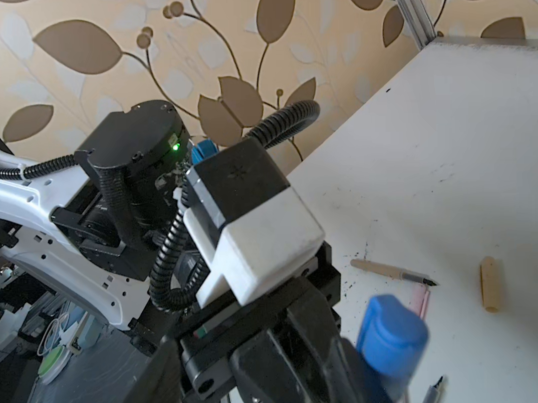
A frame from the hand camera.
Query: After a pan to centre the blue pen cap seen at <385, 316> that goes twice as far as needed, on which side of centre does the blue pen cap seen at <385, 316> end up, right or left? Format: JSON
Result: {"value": "left"}
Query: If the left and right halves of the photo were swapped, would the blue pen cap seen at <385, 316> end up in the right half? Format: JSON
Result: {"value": "no"}
